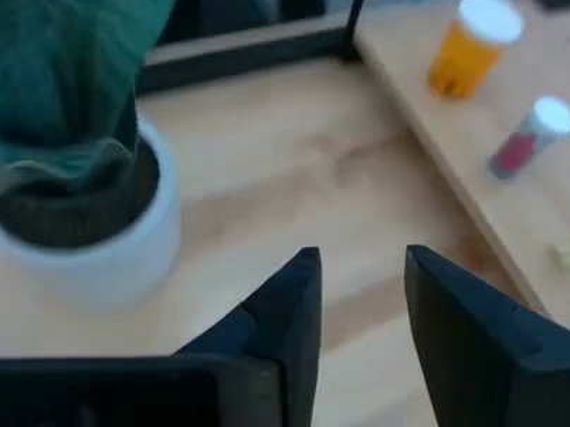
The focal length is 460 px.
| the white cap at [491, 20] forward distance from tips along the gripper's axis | 22.2 cm. |
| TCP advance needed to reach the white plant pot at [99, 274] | 10.2 cm. |
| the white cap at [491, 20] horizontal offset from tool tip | Right 10.1 cm. |
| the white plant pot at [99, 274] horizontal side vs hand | Left. |
